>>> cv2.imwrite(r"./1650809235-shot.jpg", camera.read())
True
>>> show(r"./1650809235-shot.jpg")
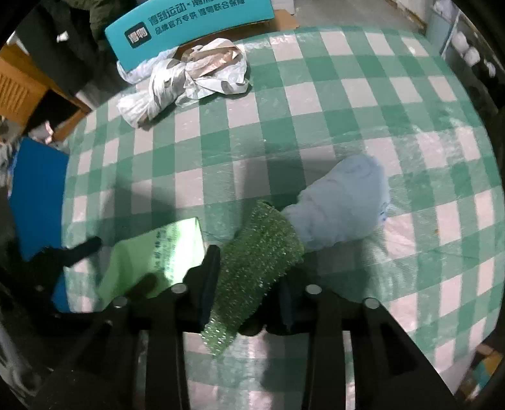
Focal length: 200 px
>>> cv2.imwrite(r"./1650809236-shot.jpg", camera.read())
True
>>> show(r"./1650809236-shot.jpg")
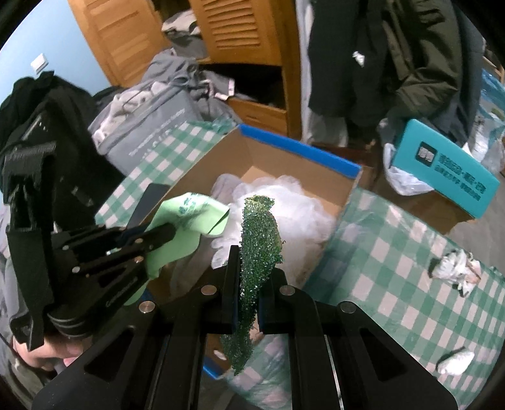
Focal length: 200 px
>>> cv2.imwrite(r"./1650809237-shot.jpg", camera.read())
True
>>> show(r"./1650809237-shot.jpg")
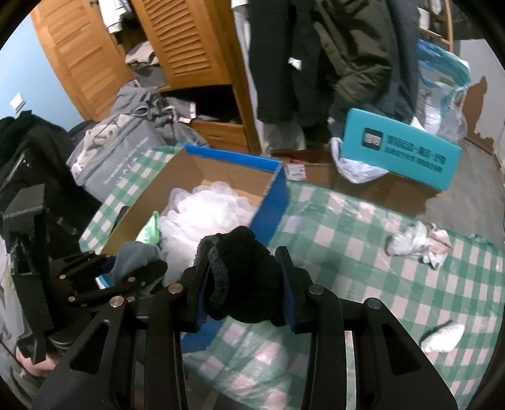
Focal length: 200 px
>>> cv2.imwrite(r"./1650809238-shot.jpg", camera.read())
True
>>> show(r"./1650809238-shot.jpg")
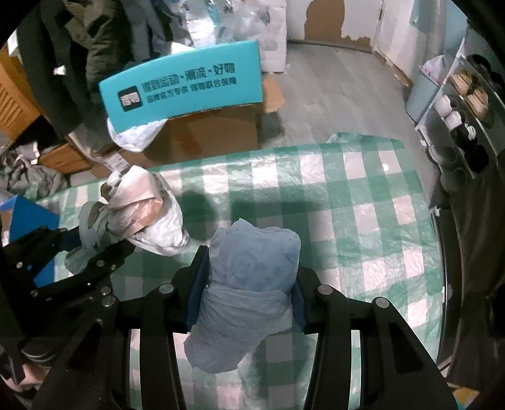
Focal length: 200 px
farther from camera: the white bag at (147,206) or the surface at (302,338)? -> The surface at (302,338).
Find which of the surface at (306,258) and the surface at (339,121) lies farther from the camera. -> The surface at (339,121).
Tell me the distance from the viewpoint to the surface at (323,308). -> About 6.9 cm.
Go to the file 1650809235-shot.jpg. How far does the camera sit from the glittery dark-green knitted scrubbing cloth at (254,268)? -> About 10.6 cm.
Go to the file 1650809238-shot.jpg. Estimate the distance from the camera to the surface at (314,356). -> About 16.9 cm.
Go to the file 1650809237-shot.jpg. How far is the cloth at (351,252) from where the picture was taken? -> About 29.8 cm.
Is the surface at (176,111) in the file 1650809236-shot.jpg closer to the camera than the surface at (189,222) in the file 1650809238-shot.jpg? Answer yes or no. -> No.
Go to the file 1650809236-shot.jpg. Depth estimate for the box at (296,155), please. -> About 30.0 cm.
